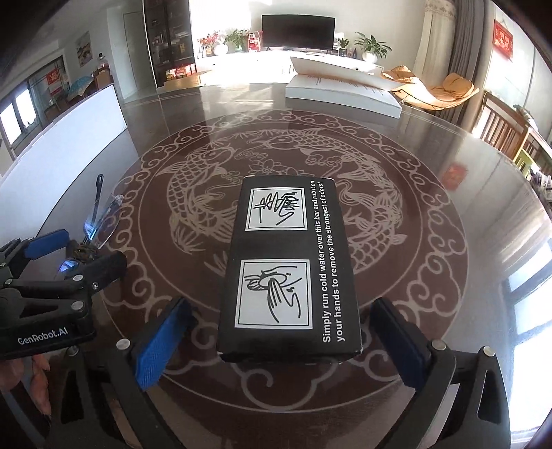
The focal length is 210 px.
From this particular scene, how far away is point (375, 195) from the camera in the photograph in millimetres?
164

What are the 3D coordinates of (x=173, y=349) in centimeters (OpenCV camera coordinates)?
(-5.0, 5.3, 8.1)

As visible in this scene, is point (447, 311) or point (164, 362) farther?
point (447, 311)

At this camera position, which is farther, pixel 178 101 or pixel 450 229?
pixel 178 101

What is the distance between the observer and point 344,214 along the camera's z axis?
5.91 inches

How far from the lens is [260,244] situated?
9.6 centimetres

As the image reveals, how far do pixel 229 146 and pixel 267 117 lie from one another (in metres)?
0.085

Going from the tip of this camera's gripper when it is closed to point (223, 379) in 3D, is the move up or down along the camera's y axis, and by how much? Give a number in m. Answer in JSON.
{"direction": "down", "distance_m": 0.036}

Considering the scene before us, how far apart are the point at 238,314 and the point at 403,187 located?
0.181 m

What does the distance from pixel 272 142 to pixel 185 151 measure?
3.80 inches

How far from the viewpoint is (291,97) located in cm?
30.7

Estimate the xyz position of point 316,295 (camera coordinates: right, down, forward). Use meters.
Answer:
(0.015, 0.023, 0.081)

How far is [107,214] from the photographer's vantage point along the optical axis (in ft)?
0.505

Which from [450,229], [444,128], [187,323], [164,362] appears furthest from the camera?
[444,128]

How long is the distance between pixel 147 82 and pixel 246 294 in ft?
14.708

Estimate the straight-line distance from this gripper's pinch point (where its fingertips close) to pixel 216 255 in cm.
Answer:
4.8

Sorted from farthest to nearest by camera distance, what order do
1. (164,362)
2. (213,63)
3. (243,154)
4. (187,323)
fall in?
(213,63), (243,154), (187,323), (164,362)

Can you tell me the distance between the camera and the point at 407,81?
43.47 inches

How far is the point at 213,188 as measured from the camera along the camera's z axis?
16.7 centimetres

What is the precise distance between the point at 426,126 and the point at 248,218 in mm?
393

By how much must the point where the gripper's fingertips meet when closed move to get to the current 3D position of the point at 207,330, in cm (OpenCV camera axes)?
(-4.0, 1.4, -2.6)

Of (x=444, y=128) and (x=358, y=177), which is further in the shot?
(x=444, y=128)

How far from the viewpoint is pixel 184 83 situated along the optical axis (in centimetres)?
202.8

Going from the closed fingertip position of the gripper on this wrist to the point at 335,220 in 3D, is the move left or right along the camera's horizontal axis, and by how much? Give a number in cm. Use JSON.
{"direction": "right", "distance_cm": 2.7}

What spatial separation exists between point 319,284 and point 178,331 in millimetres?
72

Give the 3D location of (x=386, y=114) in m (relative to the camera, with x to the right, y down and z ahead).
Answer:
(0.183, -0.206, 0.284)

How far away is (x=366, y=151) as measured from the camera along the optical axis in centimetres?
20.5
